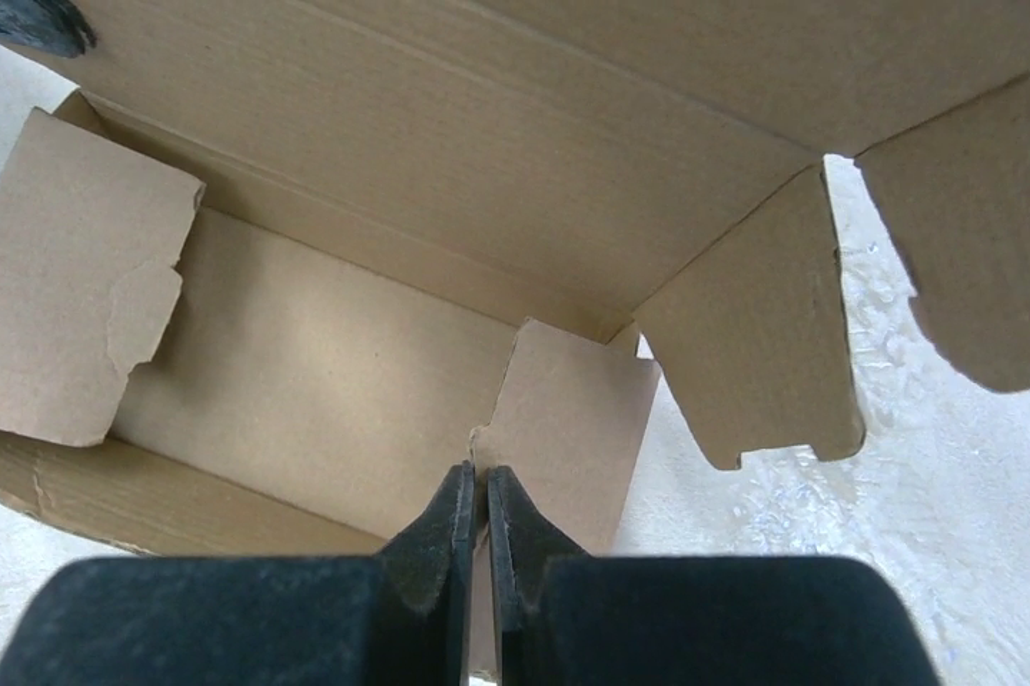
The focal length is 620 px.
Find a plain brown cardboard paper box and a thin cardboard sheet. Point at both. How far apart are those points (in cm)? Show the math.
Plain brown cardboard paper box: at (489, 163), depth ≈ 13.0 cm
Thin cardboard sheet: at (63, 289), depth ≈ 17.5 cm
Offset in the image plane ≈ 12.3 cm
Depth offset = 17.5 − 13.0 = 4.5 cm
Total distance = √(offset in the image plane² + depth offset²) = √(12.3² + 4.5²) = 13.1 cm
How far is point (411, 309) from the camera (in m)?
0.232
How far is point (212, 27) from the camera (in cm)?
12.1
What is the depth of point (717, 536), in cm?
22.1
